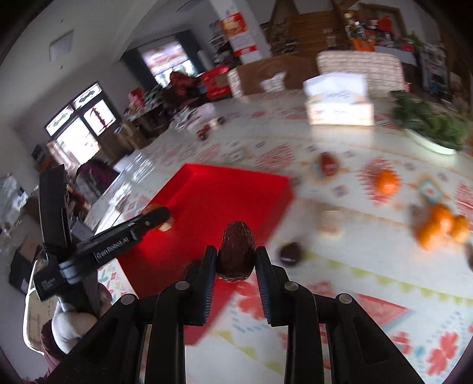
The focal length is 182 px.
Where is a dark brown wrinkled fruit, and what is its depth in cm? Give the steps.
Pixel: (237, 254)
Opposite edges: (218, 250), (255, 252)
Span in pixels = sqrt((255 - 218)**2 + (252 - 250)**2) = 37 px
True span ~ 2.5 cm
Depth = focal length * true span / span in pixels = 182 * 2.5 / 37 = 12.3 cm
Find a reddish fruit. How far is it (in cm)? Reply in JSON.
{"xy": [328, 164], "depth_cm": 22.2}
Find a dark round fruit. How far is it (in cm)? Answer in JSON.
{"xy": [290, 254], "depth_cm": 17.2}
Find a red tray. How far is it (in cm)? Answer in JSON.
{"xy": [222, 189], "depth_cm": 31.2}
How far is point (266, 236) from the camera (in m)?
0.208
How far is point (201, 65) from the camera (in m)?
5.189
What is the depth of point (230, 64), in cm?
221.6
